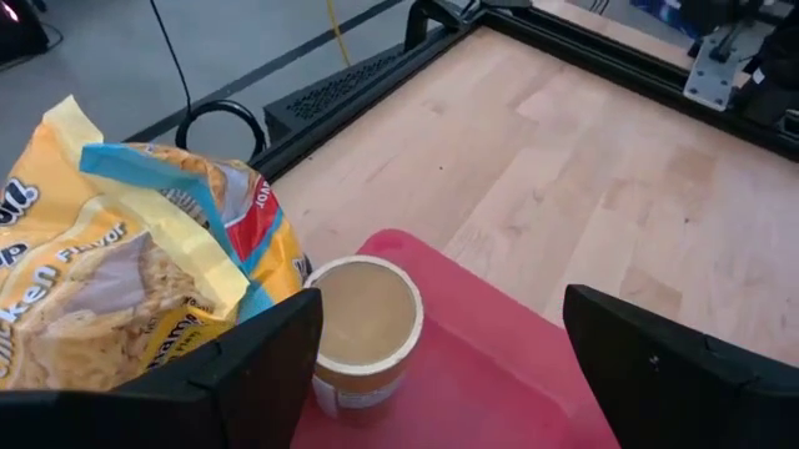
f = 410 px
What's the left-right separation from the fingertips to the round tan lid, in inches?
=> left by 1.0 in
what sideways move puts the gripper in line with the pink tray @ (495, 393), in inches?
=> right by 2.0 in
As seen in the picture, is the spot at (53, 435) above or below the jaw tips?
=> below
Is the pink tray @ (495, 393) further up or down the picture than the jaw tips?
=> down
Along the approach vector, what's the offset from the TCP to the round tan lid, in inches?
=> 2.5 in
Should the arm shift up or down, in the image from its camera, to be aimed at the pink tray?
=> down
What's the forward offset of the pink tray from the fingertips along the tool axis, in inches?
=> 4.8 in
